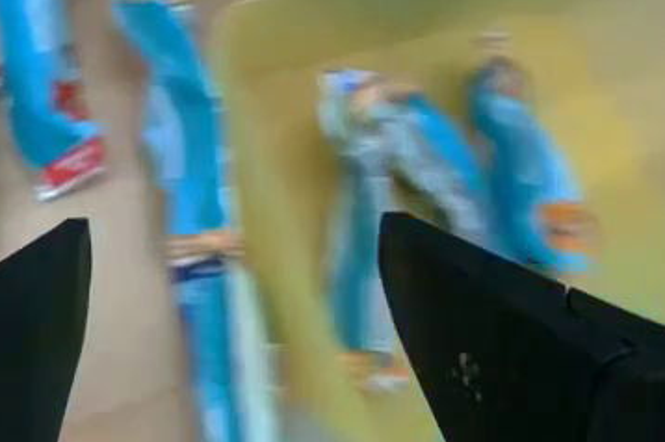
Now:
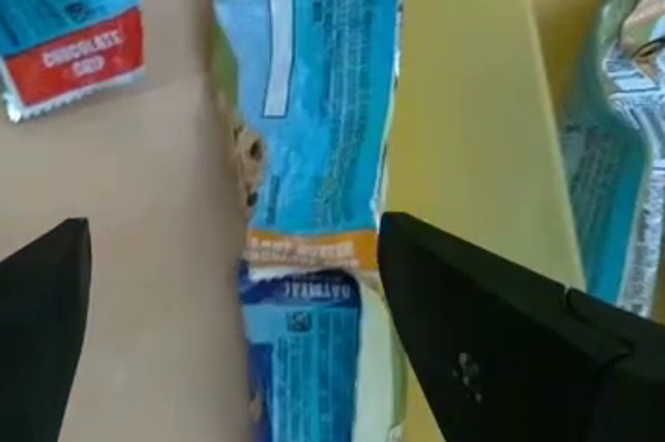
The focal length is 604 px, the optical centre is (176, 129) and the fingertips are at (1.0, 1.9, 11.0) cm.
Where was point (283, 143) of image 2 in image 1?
[180, 192]
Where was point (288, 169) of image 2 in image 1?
[184, 204]
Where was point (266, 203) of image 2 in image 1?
[176, 223]
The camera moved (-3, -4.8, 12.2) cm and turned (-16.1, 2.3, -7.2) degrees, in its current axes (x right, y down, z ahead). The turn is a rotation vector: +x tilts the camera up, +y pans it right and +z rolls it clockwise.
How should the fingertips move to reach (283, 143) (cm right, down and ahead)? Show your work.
Match in image 1: (180, 192)
Lens distortion: small
With the camera's turn undone = (180, 192) rotated by (16.1, -2.3, 7.2) degrees = (158, 20)
Parallax in x = 158 − 283 = -125 px
Pixels from centre = 158 − 176 = -18 px
Depth = (focal length × move right − pixels from centre × move ahead) / parallax = (604 × (-3) − (-18) × 12.2) / (-125) = (-1812 − (-219.6)) / (-125) = -1592.4 / (-125) = 12.7 cm
Right of the camera = (x − centre x) × depth / focal length = (283 − 176) × 12.7 / 604 = 2.2 cm
Down from the camera = (y − centre y) × depth / focal length = (143 − 129) × 12.7 / 604 = 0.3 cm
From the fingertips = (right, down, depth) − fingertips = (2.2, 0.3, 12.7) − (1.0, 1.9, 11.0) = (1.2, -1.6, 1.7) cm
Between the fingers? no
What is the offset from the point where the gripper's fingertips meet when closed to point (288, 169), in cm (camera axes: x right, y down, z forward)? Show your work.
Match in image 1: (184, 204)
Lens distortion: small
With the camera's turn undone = (184, 204) rotated by (16.1, -2.3, 7.2) degrees = (161, 32)
Parallax in y = 32 − 169 = -137 px
Pixels from centre = 32 − 129 = -97 px
Depth = (focal length × move down − pixels from centre × move ahead) / parallax = (604 × (-4.8) − (-97) × 12.2) / (-137) = (-2899.2 − (-1183.4)) / (-137) = -1715.8 / (-137) = 12.5 cm
Right of the camera = (x − centre x) × depth / focal length = (288 − 176) × 12.5 / 604 = 2.3 cm
Down from the camera = (y − centre y) × depth / focal length = (169 − 129) × 12.5 / 604 = 0.8 cm
From the fingertips = (right, down, depth) − fingertips = (2.3, 0.8, 12.5) − (1.0, 1.9, 11.0) = (1.3, -1.1, 1.5) cm
Between the fingers? no
